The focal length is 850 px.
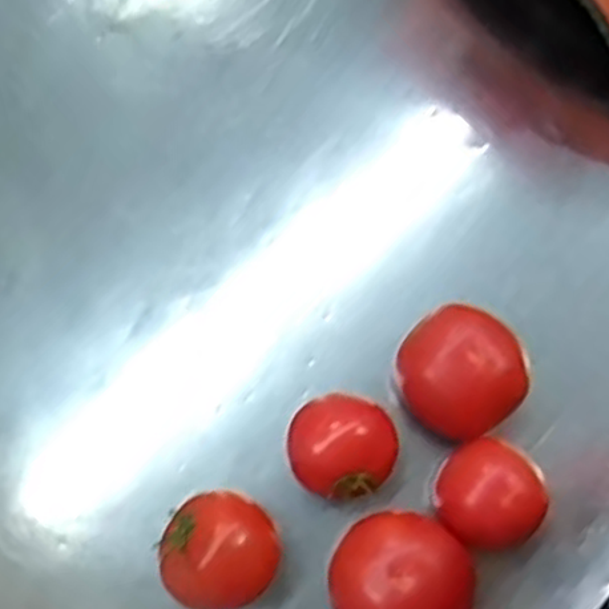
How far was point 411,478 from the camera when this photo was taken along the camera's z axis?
0.550 m

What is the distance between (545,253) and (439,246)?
2.77 inches

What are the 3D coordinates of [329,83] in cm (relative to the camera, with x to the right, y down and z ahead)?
(1.8, -15.4, 60.1)

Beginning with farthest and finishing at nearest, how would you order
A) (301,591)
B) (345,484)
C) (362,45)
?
1. (362,45)
2. (301,591)
3. (345,484)

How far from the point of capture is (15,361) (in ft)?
1.823

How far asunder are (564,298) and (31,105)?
385 millimetres

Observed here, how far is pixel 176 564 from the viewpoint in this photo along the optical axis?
1.532 ft

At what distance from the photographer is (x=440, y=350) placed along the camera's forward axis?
19.36 inches

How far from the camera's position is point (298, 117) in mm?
596

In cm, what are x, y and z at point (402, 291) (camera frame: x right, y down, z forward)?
(6.5, -0.7, 56.0)

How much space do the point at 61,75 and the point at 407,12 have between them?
0.807 feet

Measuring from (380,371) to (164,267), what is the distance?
0.159m

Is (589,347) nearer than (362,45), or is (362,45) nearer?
(589,347)

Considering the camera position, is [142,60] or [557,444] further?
[142,60]

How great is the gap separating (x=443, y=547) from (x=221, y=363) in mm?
183

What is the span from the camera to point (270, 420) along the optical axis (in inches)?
21.39

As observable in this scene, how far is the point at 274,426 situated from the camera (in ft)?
1.780

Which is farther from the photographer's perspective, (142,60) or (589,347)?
(142,60)

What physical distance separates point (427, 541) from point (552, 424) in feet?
0.423

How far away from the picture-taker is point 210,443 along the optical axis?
0.542m

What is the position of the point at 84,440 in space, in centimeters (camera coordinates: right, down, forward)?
(-14.1, 8.8, 54.4)

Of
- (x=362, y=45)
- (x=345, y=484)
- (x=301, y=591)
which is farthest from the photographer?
(x=362, y=45)

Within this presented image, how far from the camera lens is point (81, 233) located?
0.576 metres
